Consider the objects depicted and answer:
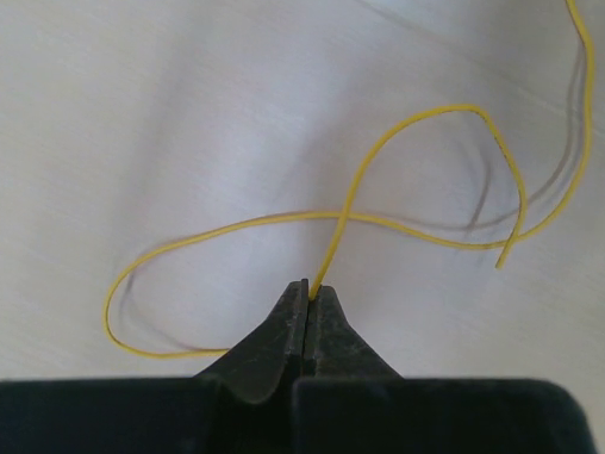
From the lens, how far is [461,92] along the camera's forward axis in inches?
6.20

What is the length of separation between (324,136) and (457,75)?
50 millimetres

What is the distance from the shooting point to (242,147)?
0.170 m

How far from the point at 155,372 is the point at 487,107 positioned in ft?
0.550

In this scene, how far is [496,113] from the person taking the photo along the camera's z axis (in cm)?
15.8

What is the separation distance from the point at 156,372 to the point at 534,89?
183mm

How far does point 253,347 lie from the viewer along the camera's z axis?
93 millimetres

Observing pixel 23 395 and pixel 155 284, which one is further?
pixel 155 284

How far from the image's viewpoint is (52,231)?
0.186m

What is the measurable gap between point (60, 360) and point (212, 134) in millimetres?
119

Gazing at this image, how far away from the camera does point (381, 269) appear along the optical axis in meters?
0.177

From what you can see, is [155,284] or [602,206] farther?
[155,284]

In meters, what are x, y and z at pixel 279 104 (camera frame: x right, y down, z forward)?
(-0.008, -0.043, 0.165)

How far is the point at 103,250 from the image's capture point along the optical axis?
186 mm

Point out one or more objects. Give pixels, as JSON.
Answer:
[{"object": "yellow cable", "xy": [457, 107]}]

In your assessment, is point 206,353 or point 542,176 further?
point 206,353

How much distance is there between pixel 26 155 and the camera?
7.06 inches

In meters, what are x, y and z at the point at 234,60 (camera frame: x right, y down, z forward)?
(-0.023, -0.057, 0.163)
